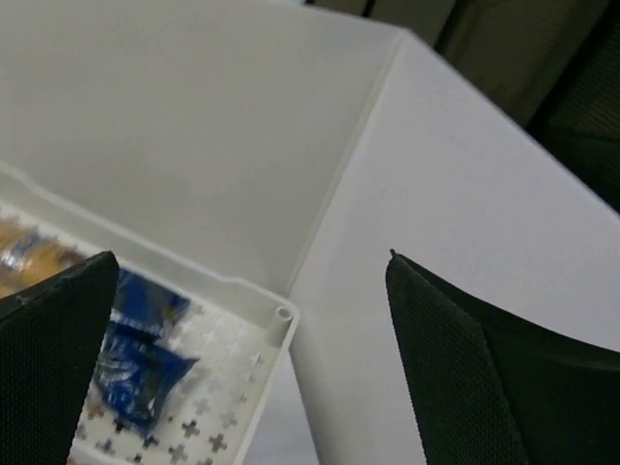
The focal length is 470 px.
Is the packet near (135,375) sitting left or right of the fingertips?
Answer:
left
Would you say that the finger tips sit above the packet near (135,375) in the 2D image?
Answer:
yes
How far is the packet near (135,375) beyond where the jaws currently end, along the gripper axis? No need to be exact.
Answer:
5 centimeters
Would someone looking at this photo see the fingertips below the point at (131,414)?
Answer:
no
